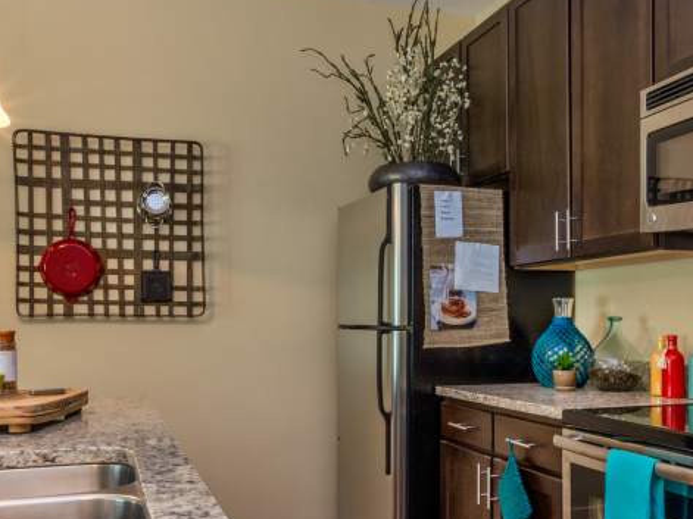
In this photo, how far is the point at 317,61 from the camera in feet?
12.5

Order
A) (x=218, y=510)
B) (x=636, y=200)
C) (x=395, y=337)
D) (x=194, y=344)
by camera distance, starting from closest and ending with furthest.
1. (x=218, y=510)
2. (x=636, y=200)
3. (x=395, y=337)
4. (x=194, y=344)

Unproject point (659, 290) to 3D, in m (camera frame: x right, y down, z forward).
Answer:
(1.12, 0.12, 2.73)

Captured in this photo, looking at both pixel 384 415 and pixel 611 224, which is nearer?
pixel 611 224

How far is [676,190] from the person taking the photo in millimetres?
2163

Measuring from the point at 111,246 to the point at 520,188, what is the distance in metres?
1.75

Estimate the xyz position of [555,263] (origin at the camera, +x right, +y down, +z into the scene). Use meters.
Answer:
(0.79, 0.03, 2.90)

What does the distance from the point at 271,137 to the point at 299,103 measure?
22 cm

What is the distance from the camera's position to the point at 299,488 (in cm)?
355

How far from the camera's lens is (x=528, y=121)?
293cm

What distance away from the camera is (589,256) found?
2590mm

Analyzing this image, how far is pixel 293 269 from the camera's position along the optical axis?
12.0 feet

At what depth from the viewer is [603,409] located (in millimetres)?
2067

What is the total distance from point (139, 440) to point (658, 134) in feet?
5.38

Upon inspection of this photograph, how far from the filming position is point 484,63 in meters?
3.28

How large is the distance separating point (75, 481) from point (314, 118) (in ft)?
8.40

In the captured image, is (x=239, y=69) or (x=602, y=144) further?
(x=239, y=69)

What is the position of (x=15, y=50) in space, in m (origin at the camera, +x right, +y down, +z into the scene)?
(-1.40, -0.86, 3.40)

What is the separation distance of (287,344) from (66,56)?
1.59 meters

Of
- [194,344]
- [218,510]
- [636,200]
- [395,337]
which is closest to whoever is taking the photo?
[218,510]

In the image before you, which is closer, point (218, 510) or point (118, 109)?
point (218, 510)

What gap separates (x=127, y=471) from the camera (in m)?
1.49

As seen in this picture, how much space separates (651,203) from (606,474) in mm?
835
